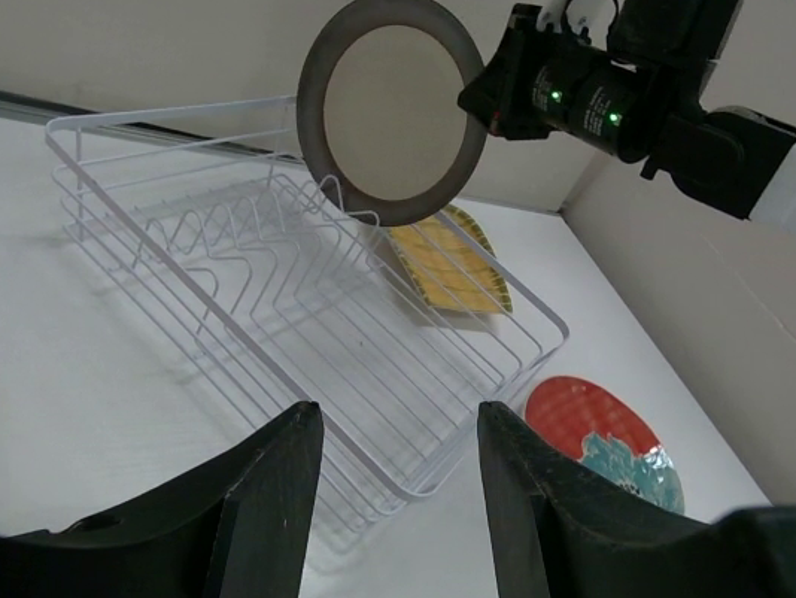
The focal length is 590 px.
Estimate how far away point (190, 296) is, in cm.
53.4
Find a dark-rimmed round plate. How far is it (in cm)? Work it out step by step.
Pixel: (383, 130)
Edges: (296, 112), (457, 105)
Span in the image = √((457 − 296)² + (112 − 105)²) = 161 px
Actual span ≈ 15.4 cm
Depth = focal length × actual span / span in the image = 590 × 15.4 / 161 = 56.4 cm
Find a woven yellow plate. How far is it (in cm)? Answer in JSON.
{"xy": [450, 275], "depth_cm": 73.2}
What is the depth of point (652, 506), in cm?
8.1
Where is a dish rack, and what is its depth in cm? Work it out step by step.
Pixel: (288, 301)
Edges: (106, 114), (465, 441)
Span in the image = √((465 − 106)² + (441 − 114)²) = 486 px
Actual span ≈ 44.9 cm
Depth = focal length × actual span / span in the image = 590 × 44.9 / 486 = 54.5 cm
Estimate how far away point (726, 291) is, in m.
0.87
